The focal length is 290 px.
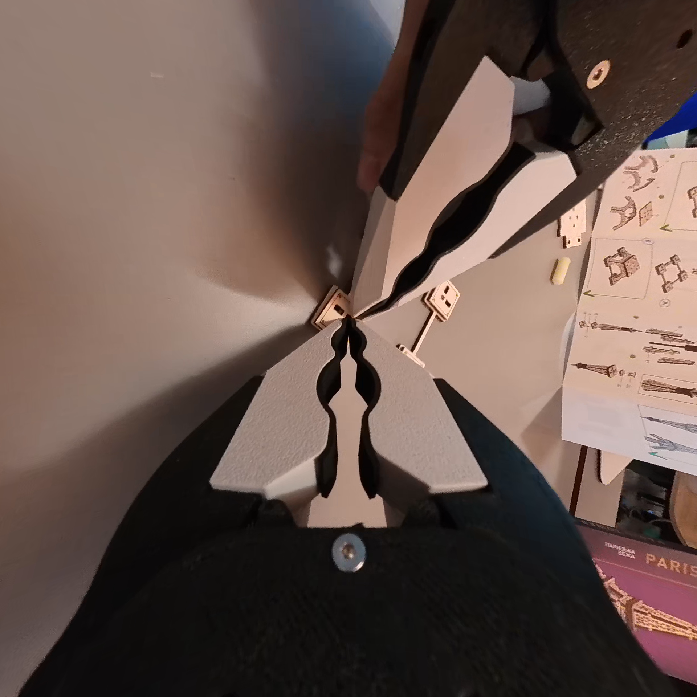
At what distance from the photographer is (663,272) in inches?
11.50

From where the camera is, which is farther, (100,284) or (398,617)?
(100,284)

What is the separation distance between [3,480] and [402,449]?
13.3cm

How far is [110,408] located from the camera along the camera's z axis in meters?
0.11

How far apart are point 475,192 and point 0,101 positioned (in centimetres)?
16.3

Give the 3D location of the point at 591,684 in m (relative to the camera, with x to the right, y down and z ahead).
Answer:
(0.031, 0.043, 0.037)

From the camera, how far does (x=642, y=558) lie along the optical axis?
0.24m

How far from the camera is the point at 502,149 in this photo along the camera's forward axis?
0.311 feet

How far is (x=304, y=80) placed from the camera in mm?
143

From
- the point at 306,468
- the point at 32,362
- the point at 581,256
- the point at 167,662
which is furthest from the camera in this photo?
the point at 581,256

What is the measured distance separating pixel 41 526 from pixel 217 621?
0.11m

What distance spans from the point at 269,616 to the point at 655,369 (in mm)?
385

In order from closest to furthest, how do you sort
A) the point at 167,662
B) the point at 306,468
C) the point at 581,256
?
the point at 167,662 < the point at 306,468 < the point at 581,256

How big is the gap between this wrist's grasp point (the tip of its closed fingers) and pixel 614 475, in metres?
0.49

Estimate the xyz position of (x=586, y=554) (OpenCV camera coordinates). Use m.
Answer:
(0.043, 0.037, 0.053)

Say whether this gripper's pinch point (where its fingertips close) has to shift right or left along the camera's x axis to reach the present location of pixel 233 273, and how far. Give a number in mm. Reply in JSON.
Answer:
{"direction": "left", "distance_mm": 52}

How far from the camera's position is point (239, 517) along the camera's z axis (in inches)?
2.29

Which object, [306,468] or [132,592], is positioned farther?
[306,468]

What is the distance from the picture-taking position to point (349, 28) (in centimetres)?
15.3

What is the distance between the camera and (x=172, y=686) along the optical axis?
3.7 cm

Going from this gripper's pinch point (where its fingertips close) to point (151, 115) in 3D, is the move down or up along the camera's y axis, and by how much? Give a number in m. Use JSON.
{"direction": "up", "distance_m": 0.075}

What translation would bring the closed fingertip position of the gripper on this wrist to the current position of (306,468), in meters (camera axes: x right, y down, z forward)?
(-0.010, 0.042, -0.084)

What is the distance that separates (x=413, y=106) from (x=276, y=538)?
0.362 ft

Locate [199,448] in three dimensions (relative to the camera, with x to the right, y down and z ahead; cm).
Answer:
(-3.6, 2.4, 7.1)

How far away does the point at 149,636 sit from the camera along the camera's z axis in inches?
1.61

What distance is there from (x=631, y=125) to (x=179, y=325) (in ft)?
0.58
